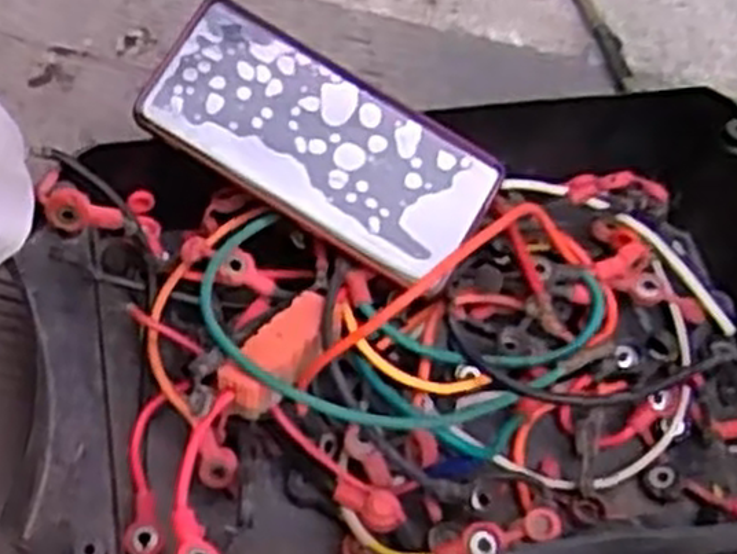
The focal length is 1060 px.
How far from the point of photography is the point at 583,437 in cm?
51.8

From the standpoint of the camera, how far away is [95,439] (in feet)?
1.456

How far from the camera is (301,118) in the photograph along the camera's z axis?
0.497 metres

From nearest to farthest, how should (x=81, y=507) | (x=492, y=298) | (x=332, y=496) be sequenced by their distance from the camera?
1. (x=81, y=507)
2. (x=332, y=496)
3. (x=492, y=298)

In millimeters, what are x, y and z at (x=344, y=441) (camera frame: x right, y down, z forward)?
(-11, 75, 485)

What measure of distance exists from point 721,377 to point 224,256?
9.98 inches

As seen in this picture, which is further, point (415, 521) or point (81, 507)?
point (415, 521)

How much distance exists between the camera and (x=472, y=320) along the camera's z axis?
543 mm

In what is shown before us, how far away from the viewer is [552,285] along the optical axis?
1.745 ft

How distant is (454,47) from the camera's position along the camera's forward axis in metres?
0.657

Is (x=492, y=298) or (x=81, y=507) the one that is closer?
(x=81, y=507)

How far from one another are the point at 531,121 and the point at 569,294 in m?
0.092

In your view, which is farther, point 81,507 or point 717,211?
point 717,211

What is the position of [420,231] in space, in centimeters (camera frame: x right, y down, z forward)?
(2.3, -2.1, 49.4)

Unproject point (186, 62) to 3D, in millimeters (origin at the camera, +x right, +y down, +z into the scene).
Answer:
(-86, -101, 490)

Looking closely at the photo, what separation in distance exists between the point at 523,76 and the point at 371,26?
0.096 metres

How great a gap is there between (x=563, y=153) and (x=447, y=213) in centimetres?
10.1

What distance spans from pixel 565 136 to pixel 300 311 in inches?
7.19

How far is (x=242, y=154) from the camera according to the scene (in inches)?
19.05

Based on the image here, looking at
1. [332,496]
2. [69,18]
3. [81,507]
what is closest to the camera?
[81,507]

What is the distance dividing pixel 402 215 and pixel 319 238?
0.130 feet

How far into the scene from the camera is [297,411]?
1.541 feet

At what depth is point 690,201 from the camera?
57.8cm
